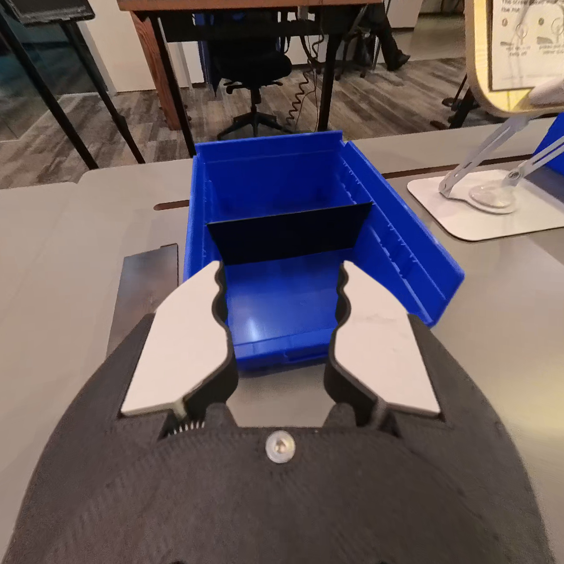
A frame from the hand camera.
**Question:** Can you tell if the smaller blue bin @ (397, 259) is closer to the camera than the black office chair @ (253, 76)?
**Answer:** yes

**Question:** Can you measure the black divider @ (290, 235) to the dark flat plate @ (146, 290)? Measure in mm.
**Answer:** 194 millimeters

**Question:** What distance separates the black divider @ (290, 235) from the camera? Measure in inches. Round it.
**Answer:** 12 inches

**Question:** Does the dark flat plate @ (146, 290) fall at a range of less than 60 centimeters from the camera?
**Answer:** yes

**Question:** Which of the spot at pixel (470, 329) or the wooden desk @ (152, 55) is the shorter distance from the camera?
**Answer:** the spot at pixel (470, 329)

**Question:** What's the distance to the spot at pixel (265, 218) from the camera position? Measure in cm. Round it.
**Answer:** 27 centimeters

